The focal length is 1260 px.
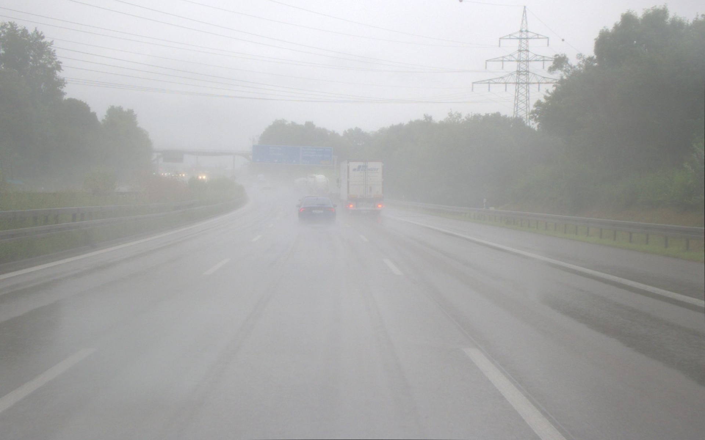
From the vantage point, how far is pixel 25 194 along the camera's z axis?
35272 millimetres

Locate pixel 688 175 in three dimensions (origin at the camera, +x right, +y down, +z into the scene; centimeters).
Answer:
(1347, -160, 5007)

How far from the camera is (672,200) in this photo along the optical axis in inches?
2046

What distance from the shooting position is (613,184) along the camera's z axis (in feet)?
212

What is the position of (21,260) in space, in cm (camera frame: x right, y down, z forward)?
(-720, 98, 2755)

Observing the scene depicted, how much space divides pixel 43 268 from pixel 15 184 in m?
11.0

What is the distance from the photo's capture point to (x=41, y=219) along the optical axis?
101 feet

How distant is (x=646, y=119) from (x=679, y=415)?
58046 mm

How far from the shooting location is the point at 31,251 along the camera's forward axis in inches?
1131

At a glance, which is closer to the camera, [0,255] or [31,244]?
[0,255]

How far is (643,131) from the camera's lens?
6467cm

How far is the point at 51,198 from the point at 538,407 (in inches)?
1122

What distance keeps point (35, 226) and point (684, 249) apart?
1642 centimetres

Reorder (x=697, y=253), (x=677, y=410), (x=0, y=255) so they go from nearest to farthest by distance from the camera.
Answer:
1. (x=677, y=410)
2. (x=0, y=255)
3. (x=697, y=253)

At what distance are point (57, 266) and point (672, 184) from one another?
107ft

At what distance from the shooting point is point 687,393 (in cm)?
979

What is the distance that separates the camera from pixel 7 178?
118 feet

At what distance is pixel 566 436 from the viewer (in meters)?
7.91

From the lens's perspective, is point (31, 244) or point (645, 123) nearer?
point (31, 244)

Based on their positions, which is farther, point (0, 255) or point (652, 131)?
point (652, 131)

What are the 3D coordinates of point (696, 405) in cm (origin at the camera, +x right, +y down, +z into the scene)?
(248, 135, 902)

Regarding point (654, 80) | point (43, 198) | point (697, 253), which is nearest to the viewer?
point (697, 253)

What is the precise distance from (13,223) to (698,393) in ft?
69.0
